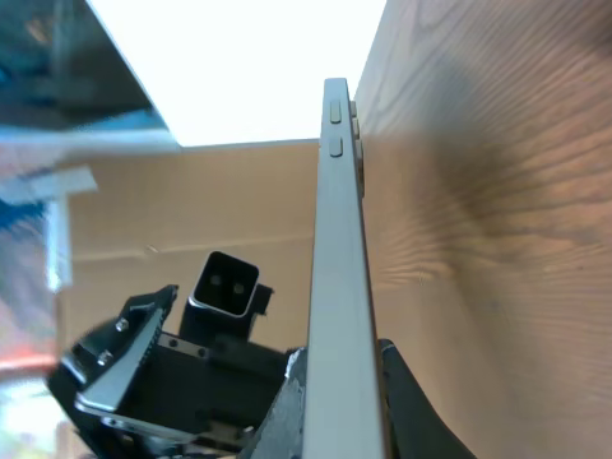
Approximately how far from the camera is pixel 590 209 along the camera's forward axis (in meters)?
0.205

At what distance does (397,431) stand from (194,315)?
25.9cm

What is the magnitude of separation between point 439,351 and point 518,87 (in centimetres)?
28.3

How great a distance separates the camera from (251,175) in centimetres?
88.2

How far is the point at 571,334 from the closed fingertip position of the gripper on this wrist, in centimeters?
19.9

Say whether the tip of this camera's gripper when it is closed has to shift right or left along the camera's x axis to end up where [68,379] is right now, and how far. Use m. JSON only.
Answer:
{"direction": "left", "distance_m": 0.180}

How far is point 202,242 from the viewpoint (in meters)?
0.849

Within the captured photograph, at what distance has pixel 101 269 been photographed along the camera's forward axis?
0.827 m

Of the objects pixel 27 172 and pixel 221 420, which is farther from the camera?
pixel 27 172

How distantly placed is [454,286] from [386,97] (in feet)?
0.931

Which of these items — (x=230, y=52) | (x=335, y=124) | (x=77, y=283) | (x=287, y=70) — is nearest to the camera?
(x=335, y=124)

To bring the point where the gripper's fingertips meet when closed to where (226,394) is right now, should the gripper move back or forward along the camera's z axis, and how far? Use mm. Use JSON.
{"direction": "forward", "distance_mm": 169}

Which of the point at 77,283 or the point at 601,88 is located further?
the point at 77,283

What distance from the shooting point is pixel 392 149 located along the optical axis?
0.538 metres

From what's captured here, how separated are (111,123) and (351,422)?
35.83 inches

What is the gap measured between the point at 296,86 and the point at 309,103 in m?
0.065

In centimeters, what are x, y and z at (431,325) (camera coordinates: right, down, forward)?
(14.0, 10.7, 45.2)

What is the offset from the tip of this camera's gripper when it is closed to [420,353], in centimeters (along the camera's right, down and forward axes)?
(13.3, 11.7, 40.0)

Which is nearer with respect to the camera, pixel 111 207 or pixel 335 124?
pixel 335 124

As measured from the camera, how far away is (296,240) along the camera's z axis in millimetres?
864

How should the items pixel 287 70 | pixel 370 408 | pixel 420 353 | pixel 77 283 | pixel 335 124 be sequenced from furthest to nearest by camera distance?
pixel 77 283 > pixel 287 70 > pixel 420 353 > pixel 335 124 > pixel 370 408

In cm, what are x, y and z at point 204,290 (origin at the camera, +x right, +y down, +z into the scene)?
(-7.3, 4.4, 30.5)

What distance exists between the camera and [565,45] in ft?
0.697

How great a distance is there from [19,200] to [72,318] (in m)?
0.255

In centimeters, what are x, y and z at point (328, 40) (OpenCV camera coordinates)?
(3.2, -27.0, 58.6)

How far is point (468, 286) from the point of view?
35.3cm

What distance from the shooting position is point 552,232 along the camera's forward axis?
236mm
